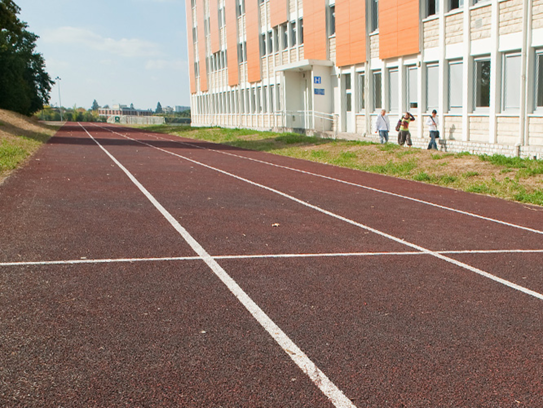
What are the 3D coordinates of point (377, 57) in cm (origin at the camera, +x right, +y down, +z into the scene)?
(531, -737, 2961)

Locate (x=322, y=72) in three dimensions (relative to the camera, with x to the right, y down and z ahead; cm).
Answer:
(306, -786, 3512)

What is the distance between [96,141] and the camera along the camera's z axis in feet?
127

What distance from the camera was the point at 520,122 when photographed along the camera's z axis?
66.0 feet

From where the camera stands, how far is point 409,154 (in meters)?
22.7

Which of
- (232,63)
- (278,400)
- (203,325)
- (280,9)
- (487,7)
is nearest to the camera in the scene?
(278,400)

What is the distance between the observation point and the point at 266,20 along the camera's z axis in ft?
149

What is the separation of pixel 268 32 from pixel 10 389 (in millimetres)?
43808

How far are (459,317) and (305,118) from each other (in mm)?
34770

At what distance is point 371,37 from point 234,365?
2775 cm

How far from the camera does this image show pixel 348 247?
8625 millimetres

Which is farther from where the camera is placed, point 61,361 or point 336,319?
point 336,319

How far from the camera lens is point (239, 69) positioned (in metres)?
53.8

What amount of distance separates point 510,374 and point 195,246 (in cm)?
503

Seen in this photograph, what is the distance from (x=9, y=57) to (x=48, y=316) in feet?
227

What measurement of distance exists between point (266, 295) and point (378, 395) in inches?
91.8

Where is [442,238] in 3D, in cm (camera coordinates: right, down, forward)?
(273, 55, 938)

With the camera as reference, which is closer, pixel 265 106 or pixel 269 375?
pixel 269 375

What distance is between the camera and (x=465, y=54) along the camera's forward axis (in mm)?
22734

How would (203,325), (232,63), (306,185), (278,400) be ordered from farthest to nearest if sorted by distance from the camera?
(232,63), (306,185), (203,325), (278,400)

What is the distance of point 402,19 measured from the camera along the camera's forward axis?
26766 mm

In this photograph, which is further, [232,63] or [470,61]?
[232,63]

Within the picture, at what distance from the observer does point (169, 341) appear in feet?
16.4
